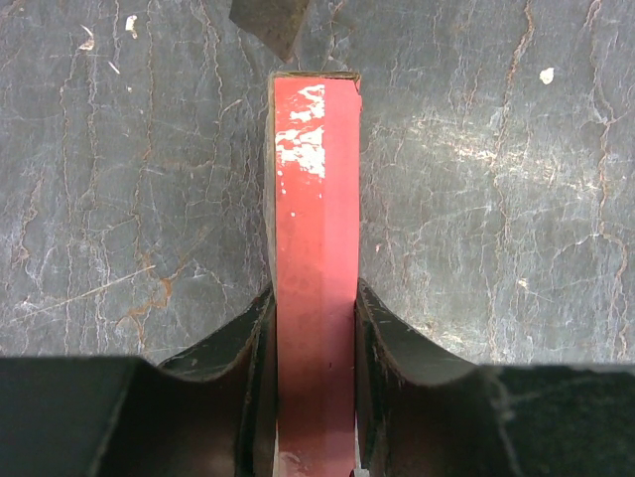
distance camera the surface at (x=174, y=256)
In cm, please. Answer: 20.4
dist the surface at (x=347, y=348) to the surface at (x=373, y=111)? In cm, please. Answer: 11.9
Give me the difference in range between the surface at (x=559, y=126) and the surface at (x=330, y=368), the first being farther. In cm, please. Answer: 6.4
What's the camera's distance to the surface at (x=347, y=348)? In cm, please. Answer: 11.7
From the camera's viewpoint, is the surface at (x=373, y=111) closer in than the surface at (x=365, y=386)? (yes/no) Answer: No
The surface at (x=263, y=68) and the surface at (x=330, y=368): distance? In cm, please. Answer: 14.5
